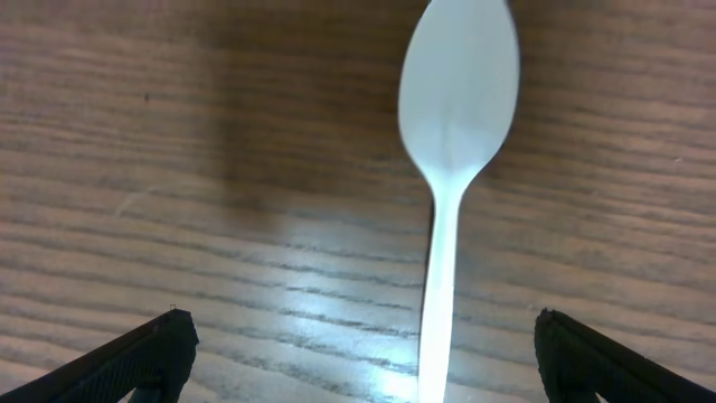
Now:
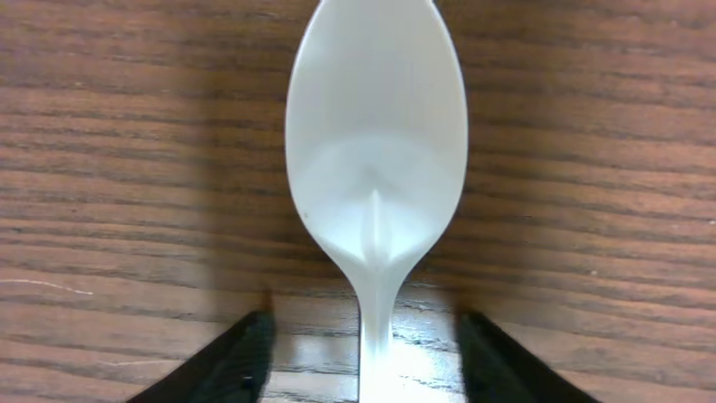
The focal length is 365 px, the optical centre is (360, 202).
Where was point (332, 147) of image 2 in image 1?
[426, 91]
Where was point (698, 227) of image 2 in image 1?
[668, 163]
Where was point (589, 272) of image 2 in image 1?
[591, 192]
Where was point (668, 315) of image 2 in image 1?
[646, 227]
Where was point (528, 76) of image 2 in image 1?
[555, 53]
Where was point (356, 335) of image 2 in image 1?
[425, 231]
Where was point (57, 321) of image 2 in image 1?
[216, 213]
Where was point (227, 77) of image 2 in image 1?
[355, 45]
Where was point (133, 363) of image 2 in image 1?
[265, 247]
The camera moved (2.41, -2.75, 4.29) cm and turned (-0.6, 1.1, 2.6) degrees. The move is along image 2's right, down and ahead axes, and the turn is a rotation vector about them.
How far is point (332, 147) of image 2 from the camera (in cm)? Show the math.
In image 1: (426, 91)
Lens distortion: small
Without the rotation = (426, 91) rotated by (0.6, -1.1, -2.6) degrees = (414, 84)
Parallax in x = 414 - 332 = 82 px
Pixels from centre = 414 - 360 = 54 px
Depth = (focal length * move right - pixels from centre * move ahead) / parallax = (365 * 2.41 - 54 * 4.29) / 82 = (879.65 - 231.66) / 82 = 647.99 / 82 = 7.9 cm
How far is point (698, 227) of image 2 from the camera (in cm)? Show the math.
In image 1: (668, 163)
Lens distortion: small
Without the rotation = (668, 163) rotated by (0.6, -1.1, -2.6) degrees = (654, 146)
Parallax in y = 146 - 227 = -81 px
Pixels from centre = 146 - 202 = -56 px
Depth = (focal length * move down - pixels from centre * move ahead) / parallax = (365 * (-2.75) - (-56) * 4.29) / (-81) = (-1003.75 - (-240.24)) / (-81) = -763.51 / (-81) = 9.4 cm
